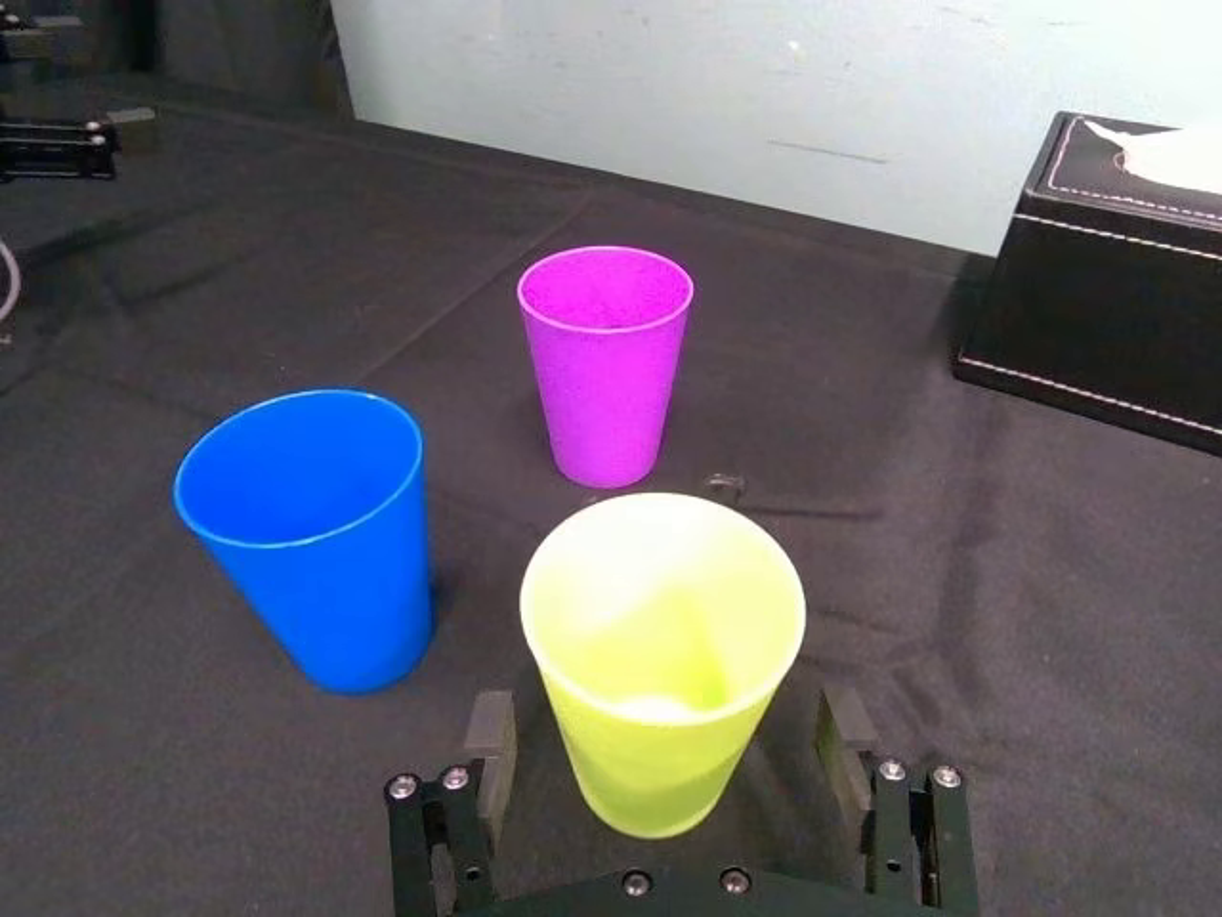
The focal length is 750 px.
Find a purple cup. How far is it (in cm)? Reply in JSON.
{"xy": [606, 365], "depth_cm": 25.9}
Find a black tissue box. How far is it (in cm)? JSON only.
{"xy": [1129, 266], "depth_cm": 30.5}
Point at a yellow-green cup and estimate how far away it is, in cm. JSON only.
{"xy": [663, 660], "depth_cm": 22.5}
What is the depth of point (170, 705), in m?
0.237
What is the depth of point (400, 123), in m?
0.983
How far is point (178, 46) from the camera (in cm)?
80.4
